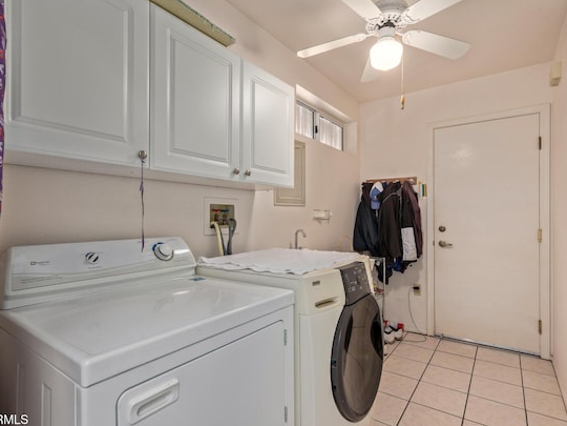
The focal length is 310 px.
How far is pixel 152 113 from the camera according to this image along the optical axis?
4.00 feet

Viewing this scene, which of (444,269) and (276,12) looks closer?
(276,12)

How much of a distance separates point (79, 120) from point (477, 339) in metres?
3.55

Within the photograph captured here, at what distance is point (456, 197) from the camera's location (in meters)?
3.09

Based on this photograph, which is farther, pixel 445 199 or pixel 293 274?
pixel 445 199

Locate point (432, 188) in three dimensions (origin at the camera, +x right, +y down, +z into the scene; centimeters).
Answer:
(154, -25, 321)

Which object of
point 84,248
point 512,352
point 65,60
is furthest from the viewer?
point 512,352

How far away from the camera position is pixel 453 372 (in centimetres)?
244

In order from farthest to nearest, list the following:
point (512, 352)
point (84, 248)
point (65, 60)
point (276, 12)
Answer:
point (512, 352), point (276, 12), point (84, 248), point (65, 60)

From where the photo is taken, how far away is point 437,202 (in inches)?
125

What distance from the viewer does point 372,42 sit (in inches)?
93.2

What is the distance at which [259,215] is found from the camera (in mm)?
2197

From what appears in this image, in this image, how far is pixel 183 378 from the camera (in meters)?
0.79

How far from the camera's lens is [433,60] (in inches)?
103

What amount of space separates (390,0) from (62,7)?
1.45 metres

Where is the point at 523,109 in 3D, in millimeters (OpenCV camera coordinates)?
(2159, -925, 2764)

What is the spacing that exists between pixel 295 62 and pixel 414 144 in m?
1.57

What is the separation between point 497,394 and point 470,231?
1440 mm

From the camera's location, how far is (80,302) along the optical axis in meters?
1.05

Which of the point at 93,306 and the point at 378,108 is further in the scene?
the point at 378,108

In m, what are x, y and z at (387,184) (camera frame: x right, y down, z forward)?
(1.12, -0.30, 3.32)

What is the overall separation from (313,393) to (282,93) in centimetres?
158

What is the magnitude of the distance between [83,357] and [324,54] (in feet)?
8.63
